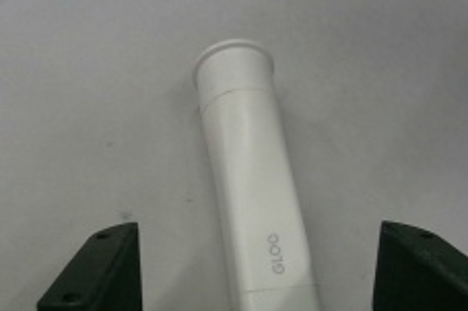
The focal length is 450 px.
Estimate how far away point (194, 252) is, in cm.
13.2
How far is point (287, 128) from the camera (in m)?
0.155
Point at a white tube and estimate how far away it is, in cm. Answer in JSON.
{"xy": [258, 192], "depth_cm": 11.6}
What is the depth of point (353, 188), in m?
0.146
